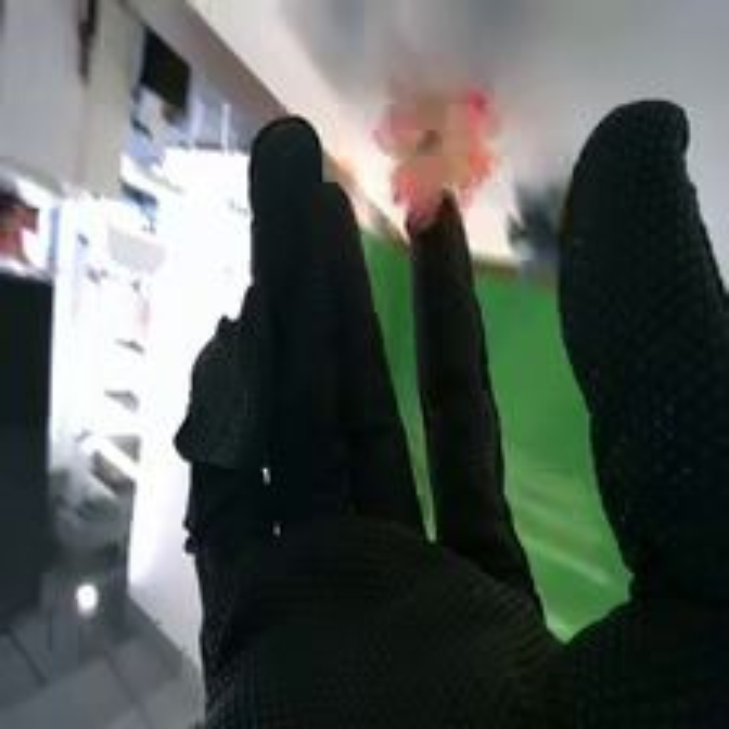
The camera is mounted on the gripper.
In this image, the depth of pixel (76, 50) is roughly 1.52 m.
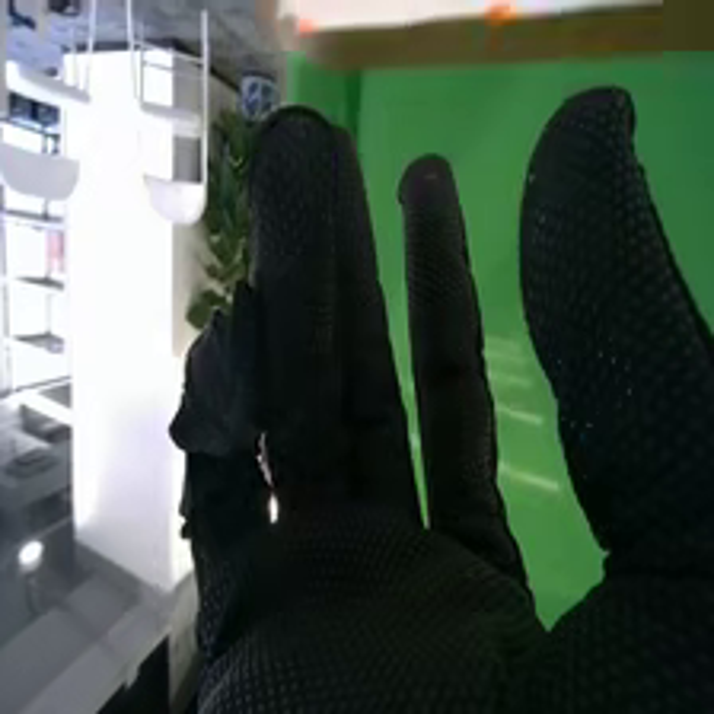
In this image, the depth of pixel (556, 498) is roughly 1.09 m.
